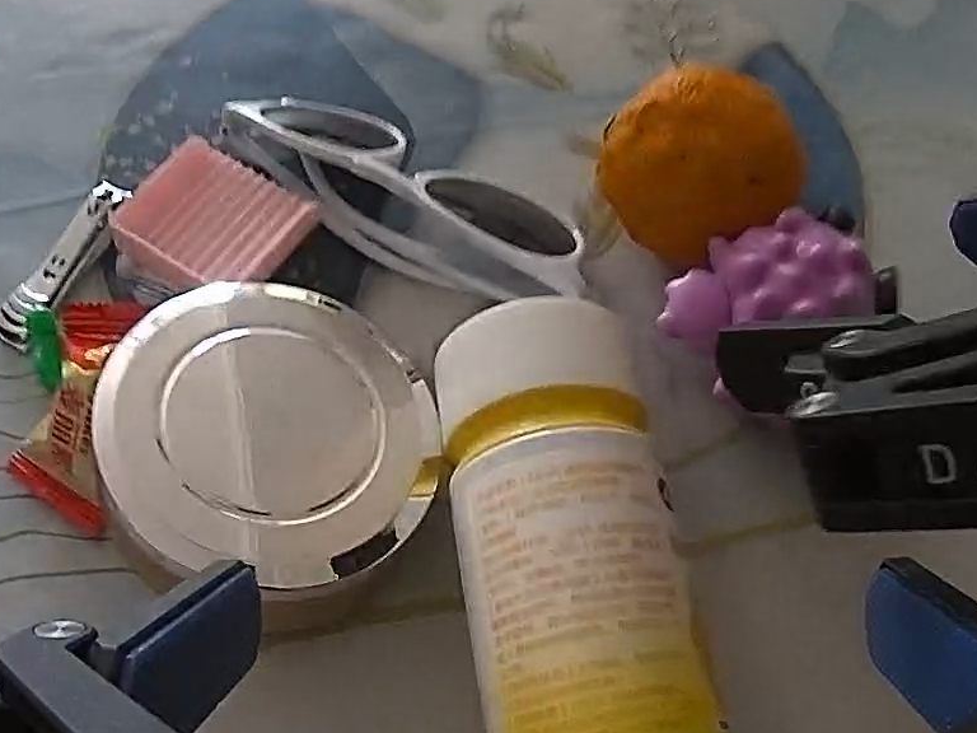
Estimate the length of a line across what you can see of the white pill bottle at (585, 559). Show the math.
Real size ≈ 4.2 cm
Edge pixels: (462, 581), (676, 544)
Apparent size = √((676 − 462)² + (581 − 544)²) = 217 px
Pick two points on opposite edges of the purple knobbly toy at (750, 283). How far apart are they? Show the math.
Real size ≈ 5.1 cm
Edge pixels: (660, 307), (866, 254)
Apparent size = √((866 − 660)² + (307 − 254)²) = 213 px
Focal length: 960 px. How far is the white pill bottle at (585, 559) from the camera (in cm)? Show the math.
Depth = focal length × real size ÷ apparent size = 960 × 4.2 ÷ 217 = 18.6 cm
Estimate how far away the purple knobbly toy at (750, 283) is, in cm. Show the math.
Depth = focal length × real size ÷ apparent size = 960 × 5.1 ÷ 213 = 23.0 cm
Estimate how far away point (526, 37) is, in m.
0.323
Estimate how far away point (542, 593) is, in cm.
16.8
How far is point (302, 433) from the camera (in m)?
0.193
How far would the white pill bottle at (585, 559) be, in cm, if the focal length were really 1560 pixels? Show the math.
Depth = focal length × real size ÷ apparent size = 1560 × 4.2 ÷ 217 = 30.2 cm
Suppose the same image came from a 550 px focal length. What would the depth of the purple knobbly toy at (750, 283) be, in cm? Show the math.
Depth = focal length × real size ÷ apparent size = 550 × 5.1 ÷ 213 = 13.2 cm
